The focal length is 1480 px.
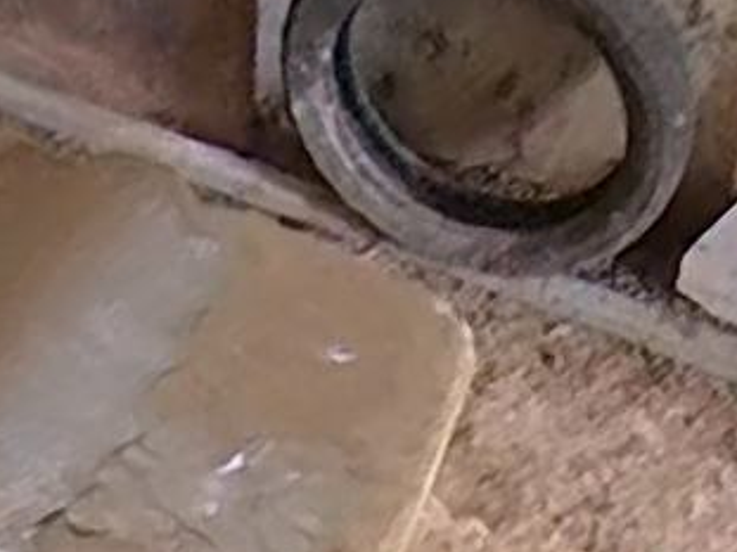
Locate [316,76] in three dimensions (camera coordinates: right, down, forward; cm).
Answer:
(-6.2, -23.7, 176.8)

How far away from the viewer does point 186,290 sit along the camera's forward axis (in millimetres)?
648

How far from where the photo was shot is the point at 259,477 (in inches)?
24.13

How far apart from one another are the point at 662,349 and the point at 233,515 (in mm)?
1296

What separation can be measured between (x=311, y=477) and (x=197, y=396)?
6.0cm

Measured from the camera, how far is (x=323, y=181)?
185.9 cm

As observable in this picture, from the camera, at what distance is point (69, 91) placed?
1970mm

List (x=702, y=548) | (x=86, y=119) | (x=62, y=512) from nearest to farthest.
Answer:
1. (x=62, y=512)
2. (x=702, y=548)
3. (x=86, y=119)

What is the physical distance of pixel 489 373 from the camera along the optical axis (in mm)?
1838

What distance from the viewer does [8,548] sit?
1.954 feet

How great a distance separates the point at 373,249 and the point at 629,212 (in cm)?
33.1

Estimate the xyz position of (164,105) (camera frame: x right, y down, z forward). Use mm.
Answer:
(-266, -224, 1957)

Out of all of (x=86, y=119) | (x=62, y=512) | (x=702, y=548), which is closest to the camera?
(x=62, y=512)

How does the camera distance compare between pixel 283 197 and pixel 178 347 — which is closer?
pixel 178 347

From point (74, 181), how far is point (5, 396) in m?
0.113

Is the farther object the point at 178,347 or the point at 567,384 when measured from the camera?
the point at 567,384

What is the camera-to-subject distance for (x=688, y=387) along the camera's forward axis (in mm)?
1818

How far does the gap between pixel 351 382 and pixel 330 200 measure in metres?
1.244

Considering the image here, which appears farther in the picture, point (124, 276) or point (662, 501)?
point (662, 501)

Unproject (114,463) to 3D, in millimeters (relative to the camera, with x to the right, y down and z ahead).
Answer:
(-104, 77, 614)

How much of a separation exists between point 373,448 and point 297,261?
92 millimetres

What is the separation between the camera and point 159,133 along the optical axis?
1962mm

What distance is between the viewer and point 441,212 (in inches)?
71.83
